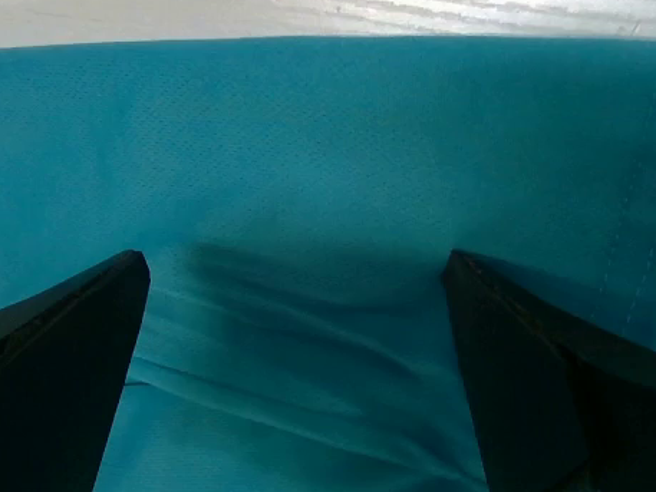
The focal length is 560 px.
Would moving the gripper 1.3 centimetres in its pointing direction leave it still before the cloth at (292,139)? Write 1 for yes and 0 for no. 1
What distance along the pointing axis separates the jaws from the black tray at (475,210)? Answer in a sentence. I don't see the black tray anywhere in the frame.
